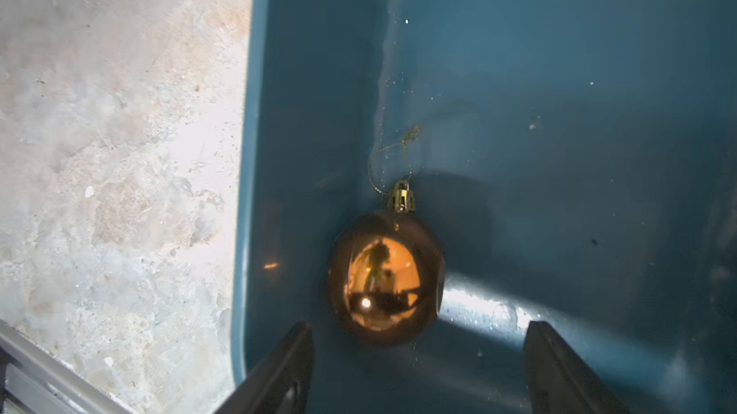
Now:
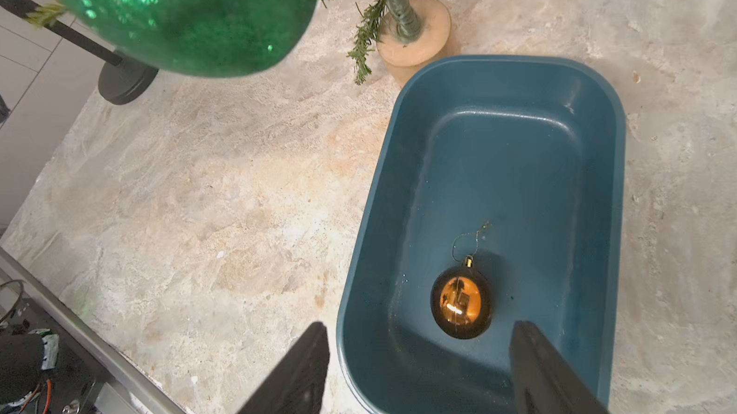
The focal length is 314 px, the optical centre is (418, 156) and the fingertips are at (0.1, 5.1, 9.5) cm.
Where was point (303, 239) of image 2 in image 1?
[202, 158]
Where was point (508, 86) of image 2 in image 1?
out of view
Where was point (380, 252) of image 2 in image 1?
[315, 177]
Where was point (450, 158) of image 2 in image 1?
out of view
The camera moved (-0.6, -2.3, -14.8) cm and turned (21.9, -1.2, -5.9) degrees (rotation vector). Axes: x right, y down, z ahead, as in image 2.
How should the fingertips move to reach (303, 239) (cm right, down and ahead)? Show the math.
Match in image 1: (202, 158)
Lens distortion: small
Corrected for the turn = (202, 158) rotated by (-21.9, 1.2, 5.9) degrees = (193, 259)
Disparity in x = 193 - 303 = -110 px
Pixels from centre = 193 - 418 = -225 px
Depth = (focal length × move right - pixels from centre × move ahead) / disparity = (314 × (-0.6) - (-225) × (-14.8)) / (-110) = (-188.4 - 3330) / (-110) = -3518.4 / (-110) = 32.0 cm
Right of the camera ≈ -11.7 cm
Down from the camera ≈ 7.9 cm
Offset = (right, down, depth) - fingertips = (-11.7, 7.9, 32.0) - (0.1, 5.1, 9.5) = (-11.8, 2.8, 22.5) cm
If I closed now, would that point be between the fingertips? no
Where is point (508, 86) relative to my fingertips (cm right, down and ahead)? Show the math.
Match in image 1: out of view, so can't triangulate
Depth by eye ≈ 26.3 cm
Right of the camera ≈ 7.6 cm
Down from the camera ≈ -5.5 cm
Offset = (right, down, depth) - fingertips = (7.6, -5.5, 26.3) - (0.1, 5.1, 9.5) = (7.5, -10.6, 16.8) cm
If I closed now, would that point be between the fingertips? no
